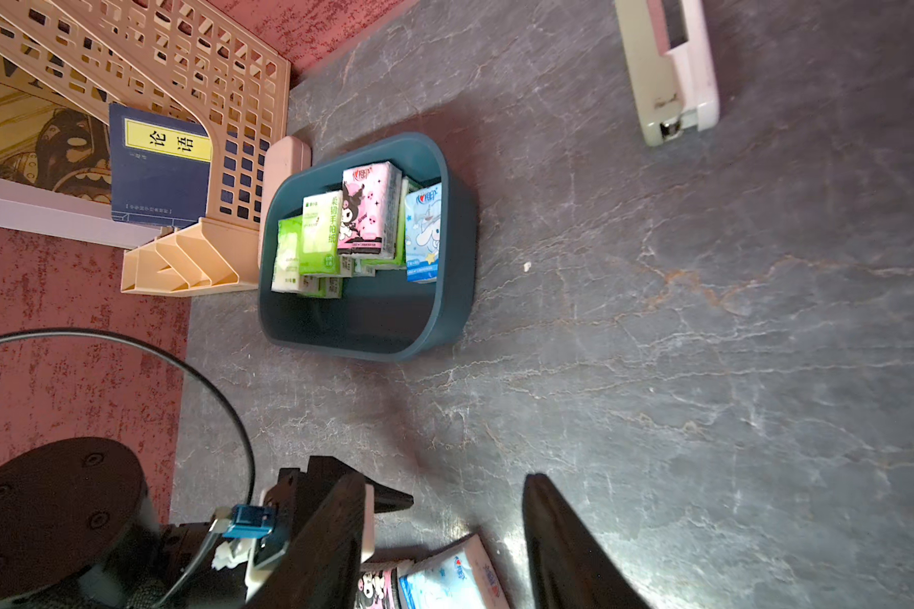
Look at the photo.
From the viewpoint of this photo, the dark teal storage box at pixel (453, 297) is ten inches away.
